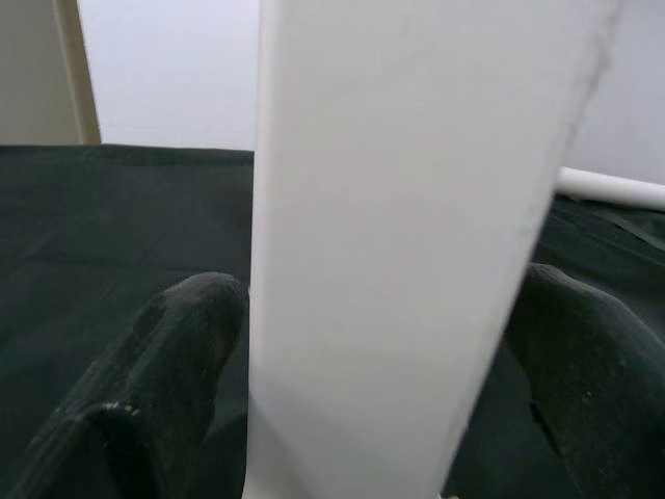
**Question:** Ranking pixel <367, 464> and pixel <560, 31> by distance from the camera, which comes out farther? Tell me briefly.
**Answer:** pixel <367, 464>

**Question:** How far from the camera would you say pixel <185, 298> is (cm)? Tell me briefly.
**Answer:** About 7.7 centimetres from the camera.

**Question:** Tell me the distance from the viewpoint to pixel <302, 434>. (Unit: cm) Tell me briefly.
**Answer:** About 7.7 centimetres from the camera.

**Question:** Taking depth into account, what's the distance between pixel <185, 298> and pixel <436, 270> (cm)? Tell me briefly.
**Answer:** About 4.5 centimetres apart.

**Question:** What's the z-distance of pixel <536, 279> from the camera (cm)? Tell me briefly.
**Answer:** That's 7.9 centimetres.

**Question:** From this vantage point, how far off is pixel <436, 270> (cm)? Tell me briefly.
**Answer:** I'd say 6.5 centimetres.

